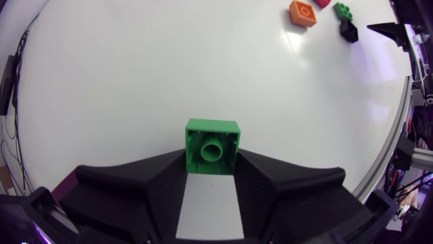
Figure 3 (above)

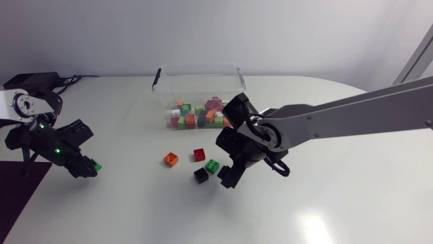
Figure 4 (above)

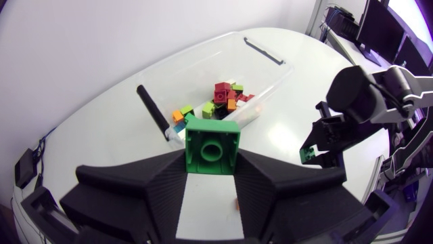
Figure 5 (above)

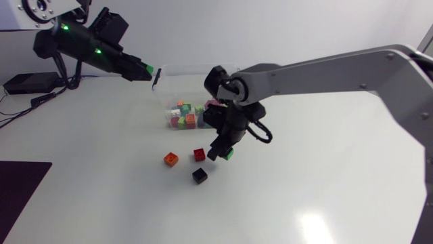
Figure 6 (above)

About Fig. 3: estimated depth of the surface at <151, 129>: 16.3 cm
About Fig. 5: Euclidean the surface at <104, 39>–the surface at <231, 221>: 61.5 cm
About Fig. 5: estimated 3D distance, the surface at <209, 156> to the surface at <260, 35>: 77.2 cm
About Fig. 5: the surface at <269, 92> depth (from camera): 24.5 cm
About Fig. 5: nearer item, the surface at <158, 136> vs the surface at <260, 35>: the surface at <158, 136>
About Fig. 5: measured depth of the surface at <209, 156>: 10.1 cm
